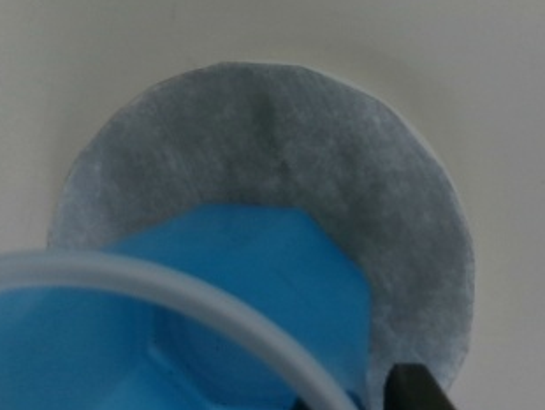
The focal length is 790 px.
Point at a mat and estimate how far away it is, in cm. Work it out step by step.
Pixel: (275, 143)
Edges: (107, 122), (473, 301)
Apparent size = sqrt((473 - 107)^2 + (301 - 122)^2) = 407 px
Actual size ≈ 8.1 cm
Depth = focal length * actual size / apparent size = 790 * 8.1 / 407 = 15.7 cm
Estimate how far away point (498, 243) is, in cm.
15.1
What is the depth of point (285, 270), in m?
0.143
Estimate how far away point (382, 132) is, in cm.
14.8
